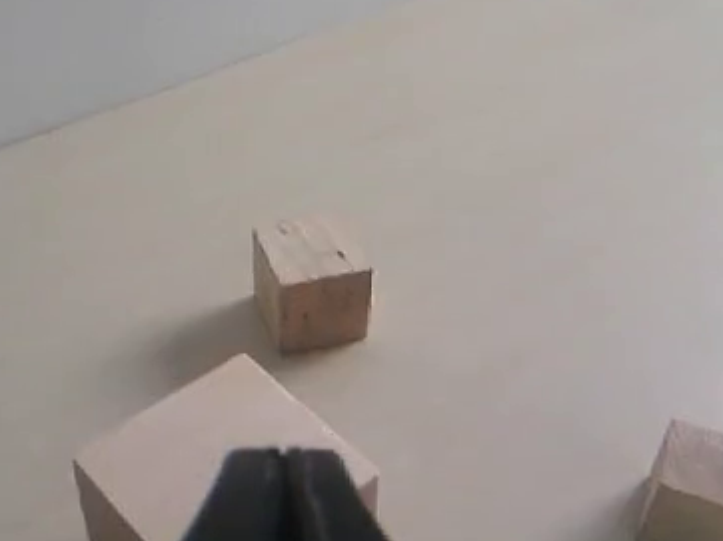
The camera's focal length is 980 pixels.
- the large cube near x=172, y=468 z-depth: 14 in.
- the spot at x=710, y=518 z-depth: 16 in.
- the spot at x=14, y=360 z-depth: 19 in.
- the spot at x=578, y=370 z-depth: 20 in.
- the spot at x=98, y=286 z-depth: 21 in.
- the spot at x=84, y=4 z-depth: 24 in.
